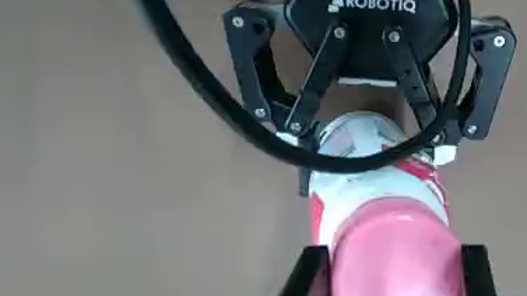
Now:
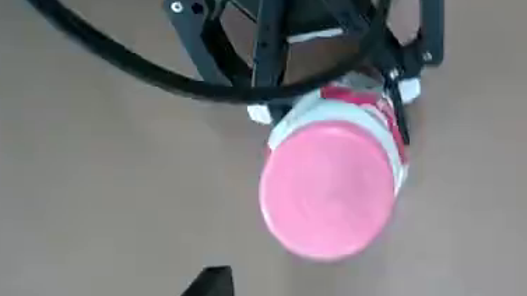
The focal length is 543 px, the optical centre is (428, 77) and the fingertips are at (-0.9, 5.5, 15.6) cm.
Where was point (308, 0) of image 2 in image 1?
[370, 48]
